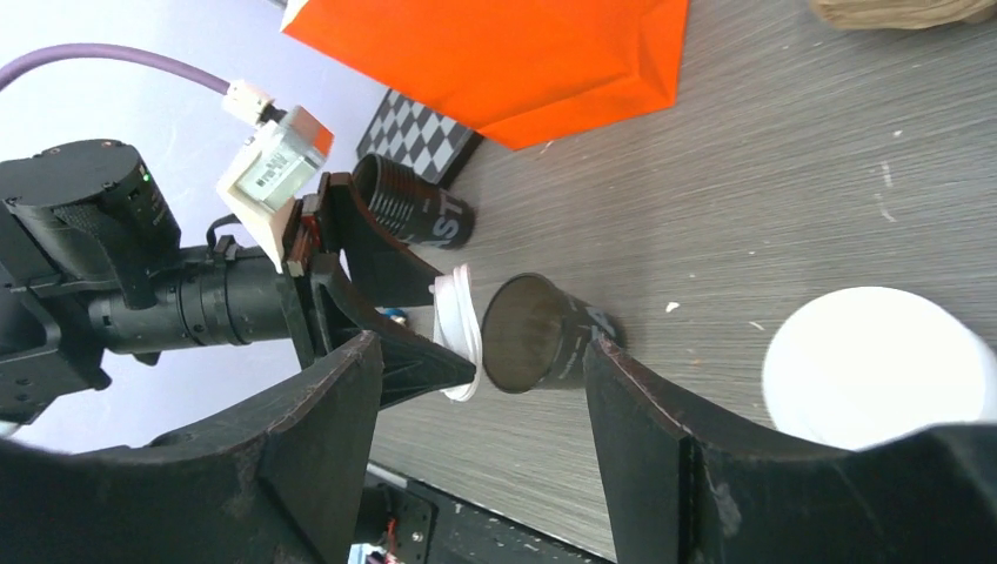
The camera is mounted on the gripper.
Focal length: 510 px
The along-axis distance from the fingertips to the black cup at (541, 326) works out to 16.7 cm.
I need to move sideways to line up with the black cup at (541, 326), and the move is 4.4 cm right.
